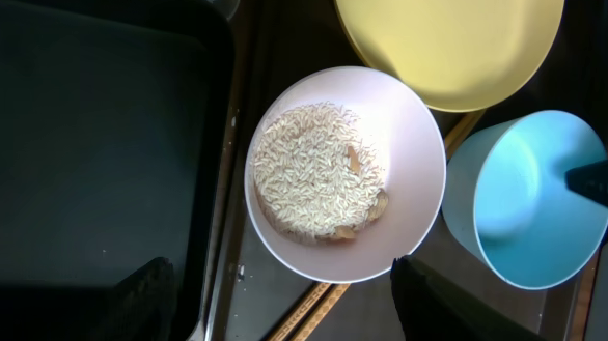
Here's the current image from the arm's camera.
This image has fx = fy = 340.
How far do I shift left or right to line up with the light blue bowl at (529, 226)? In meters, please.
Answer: 0.20 m right, more or less.
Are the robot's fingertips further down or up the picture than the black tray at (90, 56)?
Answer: In the picture, the robot's fingertips appear further down.
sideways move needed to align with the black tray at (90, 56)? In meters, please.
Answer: 0.11 m left, roughly.
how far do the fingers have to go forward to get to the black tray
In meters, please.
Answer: Approx. 0.13 m.
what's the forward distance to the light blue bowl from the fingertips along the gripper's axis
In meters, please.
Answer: 0.15 m along the approach axis.
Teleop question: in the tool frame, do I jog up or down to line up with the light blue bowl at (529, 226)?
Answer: Go down.
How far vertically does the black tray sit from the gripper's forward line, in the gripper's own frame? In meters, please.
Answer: Jog 0.04 m up.
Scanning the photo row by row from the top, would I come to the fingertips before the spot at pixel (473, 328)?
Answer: Yes.
